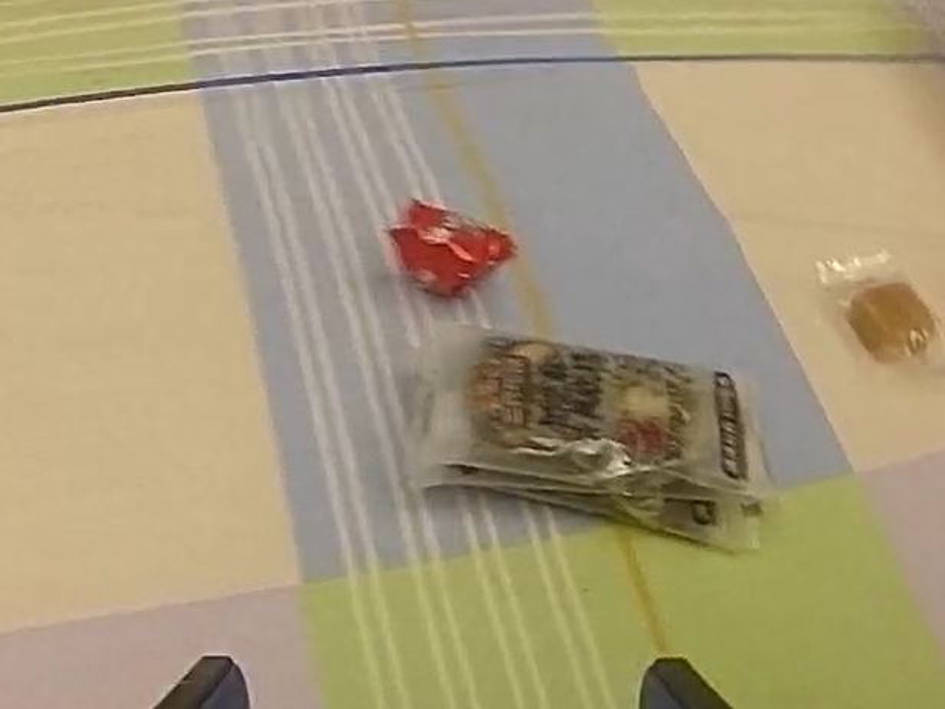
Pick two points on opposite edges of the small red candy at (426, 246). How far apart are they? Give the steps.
Actual span ≈ 3.1 cm
Edge pixels: (388, 231), (493, 274)
Apparent span = √((493 - 388)² + (274 - 231)²) = 113 px
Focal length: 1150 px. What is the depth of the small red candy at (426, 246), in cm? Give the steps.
Distance from the camera = focal length × actual span / apparent span = 1150 × 3.1 / 113 = 31.5 cm
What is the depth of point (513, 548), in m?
0.263
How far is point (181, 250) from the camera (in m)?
0.302
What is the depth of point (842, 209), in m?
0.356
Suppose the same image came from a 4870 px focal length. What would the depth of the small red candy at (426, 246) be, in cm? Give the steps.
Distance from the camera = focal length × actual span / apparent span = 4870 × 3.1 / 113 = 133.6 cm
